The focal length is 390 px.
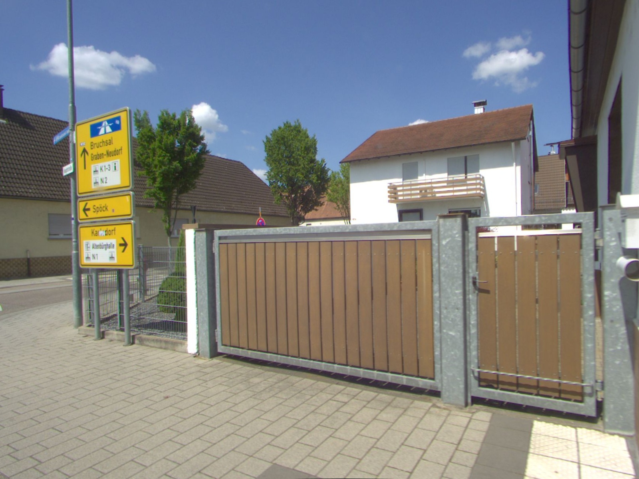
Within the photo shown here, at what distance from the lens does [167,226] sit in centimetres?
2422

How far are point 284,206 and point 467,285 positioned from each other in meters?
35.9

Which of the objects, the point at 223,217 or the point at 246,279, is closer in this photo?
the point at 246,279

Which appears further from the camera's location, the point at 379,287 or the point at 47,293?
the point at 47,293

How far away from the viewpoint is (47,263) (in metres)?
21.0

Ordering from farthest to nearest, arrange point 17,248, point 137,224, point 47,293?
point 17,248 → point 47,293 → point 137,224

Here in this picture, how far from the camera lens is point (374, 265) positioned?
12.6ft

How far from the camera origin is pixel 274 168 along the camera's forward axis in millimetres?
32948

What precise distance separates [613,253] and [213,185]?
31.9 metres

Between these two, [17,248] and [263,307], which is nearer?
[263,307]

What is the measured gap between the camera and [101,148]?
240 inches

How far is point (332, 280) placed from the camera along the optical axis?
13.7 ft

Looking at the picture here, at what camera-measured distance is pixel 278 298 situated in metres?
4.50

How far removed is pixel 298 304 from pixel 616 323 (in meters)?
3.57

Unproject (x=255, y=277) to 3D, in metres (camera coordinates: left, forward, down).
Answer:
(0.75, 4.71, 0.44)

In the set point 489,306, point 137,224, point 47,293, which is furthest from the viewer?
point 47,293

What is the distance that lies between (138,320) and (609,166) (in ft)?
25.9

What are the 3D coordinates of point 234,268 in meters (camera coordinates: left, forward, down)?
(1.05, 4.94, 0.35)

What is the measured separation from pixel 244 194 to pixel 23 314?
26.8 m

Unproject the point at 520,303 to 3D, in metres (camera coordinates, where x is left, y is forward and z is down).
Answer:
(-1.65, 3.11, 0.51)

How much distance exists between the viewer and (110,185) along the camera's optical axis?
19.4ft

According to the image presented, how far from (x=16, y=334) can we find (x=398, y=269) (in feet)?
21.8

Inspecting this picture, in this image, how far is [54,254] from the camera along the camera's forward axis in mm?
21379
